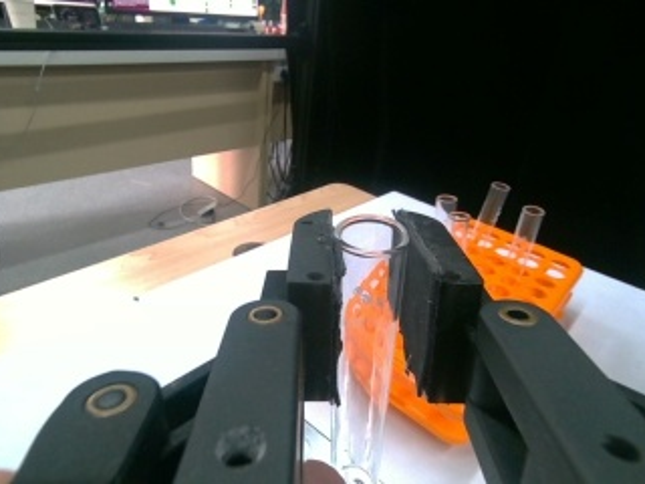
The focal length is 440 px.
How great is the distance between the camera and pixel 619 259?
1004mm

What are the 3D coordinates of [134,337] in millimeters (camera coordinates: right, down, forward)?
(-144, 73, 332)

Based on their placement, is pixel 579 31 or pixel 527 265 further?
pixel 579 31

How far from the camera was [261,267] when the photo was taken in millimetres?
433

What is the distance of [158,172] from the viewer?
7.722 ft

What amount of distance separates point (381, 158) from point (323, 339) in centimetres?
138.4

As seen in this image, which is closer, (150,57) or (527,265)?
(527,265)

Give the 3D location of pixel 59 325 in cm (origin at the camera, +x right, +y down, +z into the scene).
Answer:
(-21.9, 7.0, 36.1)

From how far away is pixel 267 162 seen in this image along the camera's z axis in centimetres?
188.1

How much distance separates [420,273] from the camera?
87 mm

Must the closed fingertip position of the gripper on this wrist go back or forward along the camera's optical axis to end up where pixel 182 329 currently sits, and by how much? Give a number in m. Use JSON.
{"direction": "forward", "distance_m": 0.233}

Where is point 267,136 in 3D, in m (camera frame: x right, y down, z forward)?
(-0.232, -0.442, 1.829)

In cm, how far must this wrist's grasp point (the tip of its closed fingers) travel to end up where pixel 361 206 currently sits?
47.8

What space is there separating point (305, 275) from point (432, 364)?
30 mm

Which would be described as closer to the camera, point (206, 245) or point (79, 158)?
point (206, 245)

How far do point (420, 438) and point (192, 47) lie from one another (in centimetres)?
134.5

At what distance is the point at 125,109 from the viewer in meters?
1.441

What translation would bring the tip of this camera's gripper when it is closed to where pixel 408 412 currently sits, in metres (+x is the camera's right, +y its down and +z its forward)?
(0.045, 0.106, 0.165)

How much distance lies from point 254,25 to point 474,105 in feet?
4.112

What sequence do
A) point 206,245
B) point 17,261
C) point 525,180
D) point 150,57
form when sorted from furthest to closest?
point 17,261 → point 150,57 → point 525,180 → point 206,245

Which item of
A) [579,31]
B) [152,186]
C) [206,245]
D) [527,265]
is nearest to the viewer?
[527,265]

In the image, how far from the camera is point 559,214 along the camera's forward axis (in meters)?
1.072

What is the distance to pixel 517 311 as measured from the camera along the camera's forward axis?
76 mm

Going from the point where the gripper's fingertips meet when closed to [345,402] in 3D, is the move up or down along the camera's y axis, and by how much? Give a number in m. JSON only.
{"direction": "down", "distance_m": 0.033}

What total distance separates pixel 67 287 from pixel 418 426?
33.3 centimetres

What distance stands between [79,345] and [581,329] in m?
0.420

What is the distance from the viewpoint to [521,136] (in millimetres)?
1089
